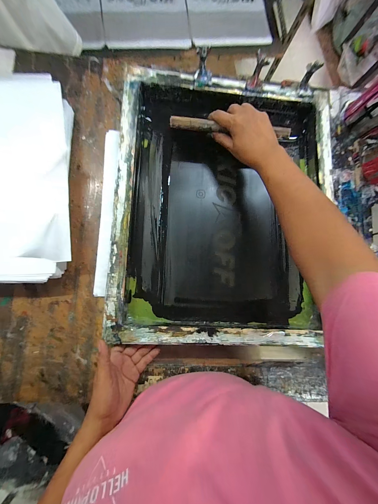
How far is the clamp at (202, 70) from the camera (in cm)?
41.4
